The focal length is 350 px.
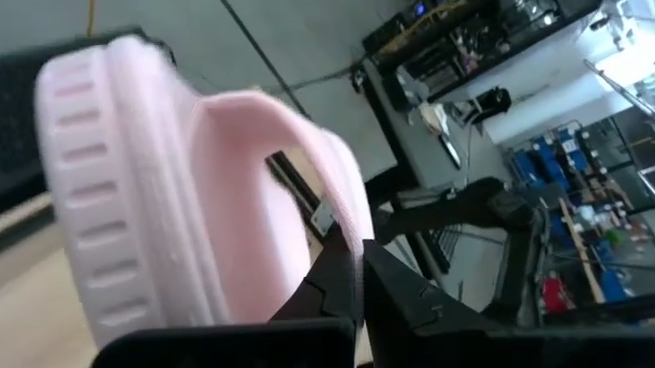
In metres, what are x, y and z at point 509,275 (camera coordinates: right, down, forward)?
(0.226, 0.113, 0.428)

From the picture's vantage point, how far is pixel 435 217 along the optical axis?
61.6cm

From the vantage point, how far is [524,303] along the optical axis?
1.336ft

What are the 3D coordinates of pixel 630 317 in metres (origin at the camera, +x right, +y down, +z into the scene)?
(0.594, 0.261, 0.673)

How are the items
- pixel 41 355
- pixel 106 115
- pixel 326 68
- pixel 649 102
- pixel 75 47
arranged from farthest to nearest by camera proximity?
pixel 649 102, pixel 326 68, pixel 75 47, pixel 41 355, pixel 106 115

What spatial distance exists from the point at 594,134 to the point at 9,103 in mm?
5901

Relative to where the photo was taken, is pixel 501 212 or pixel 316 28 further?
pixel 316 28

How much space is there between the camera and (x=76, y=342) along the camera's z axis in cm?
35.6

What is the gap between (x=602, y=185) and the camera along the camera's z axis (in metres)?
4.529

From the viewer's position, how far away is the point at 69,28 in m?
1.497

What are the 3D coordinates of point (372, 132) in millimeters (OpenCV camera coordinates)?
(428, -495, 3362)

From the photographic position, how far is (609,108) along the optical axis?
15.285ft

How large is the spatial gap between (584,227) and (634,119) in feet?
5.327

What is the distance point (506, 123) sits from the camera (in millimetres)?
5367

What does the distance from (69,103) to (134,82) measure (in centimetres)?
1.6

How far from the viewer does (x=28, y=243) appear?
37.2cm

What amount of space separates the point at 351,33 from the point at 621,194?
389.8cm

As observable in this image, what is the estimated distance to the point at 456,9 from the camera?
103.2 centimetres

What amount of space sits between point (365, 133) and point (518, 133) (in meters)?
3.324

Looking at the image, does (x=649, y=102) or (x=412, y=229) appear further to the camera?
(x=649, y=102)

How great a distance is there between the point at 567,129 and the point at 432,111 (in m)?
4.672

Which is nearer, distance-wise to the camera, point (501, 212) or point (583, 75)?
point (501, 212)

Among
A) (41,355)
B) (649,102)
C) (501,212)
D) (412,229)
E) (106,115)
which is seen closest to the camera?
(106,115)
